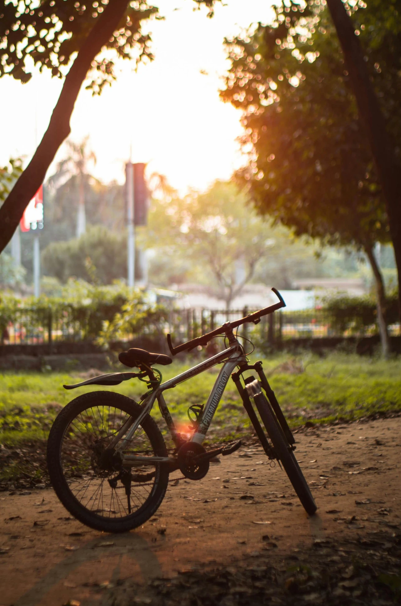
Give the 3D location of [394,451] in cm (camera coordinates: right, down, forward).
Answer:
(185, 141, 648)

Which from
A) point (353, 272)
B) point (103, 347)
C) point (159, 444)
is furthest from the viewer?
point (353, 272)

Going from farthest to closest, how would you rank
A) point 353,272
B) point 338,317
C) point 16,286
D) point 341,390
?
point 353,272, point 16,286, point 338,317, point 341,390

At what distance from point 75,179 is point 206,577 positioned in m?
48.2

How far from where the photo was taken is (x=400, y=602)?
10.2 ft

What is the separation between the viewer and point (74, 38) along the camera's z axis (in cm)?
847

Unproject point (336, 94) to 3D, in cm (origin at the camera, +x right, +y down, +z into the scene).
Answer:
(277, -427, 1381)

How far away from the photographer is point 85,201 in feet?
172

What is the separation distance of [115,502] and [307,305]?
19.6 metres

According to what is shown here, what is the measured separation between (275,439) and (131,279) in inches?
1230

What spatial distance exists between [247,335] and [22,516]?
1395 cm

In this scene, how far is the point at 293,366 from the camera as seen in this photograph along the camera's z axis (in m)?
14.5

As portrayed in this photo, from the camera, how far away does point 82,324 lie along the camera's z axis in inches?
668

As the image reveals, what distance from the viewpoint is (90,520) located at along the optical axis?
404 cm

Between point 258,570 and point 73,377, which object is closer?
point 258,570

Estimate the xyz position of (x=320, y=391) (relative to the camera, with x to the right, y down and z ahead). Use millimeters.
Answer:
(2011, 1492, 11395)

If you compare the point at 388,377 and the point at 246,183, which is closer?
the point at 388,377

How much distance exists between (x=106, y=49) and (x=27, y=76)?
8.89ft

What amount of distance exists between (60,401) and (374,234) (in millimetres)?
10025

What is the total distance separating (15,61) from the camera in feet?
26.9

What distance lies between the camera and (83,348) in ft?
54.5

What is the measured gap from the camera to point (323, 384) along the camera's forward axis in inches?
480

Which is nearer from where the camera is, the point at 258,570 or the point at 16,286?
the point at 258,570
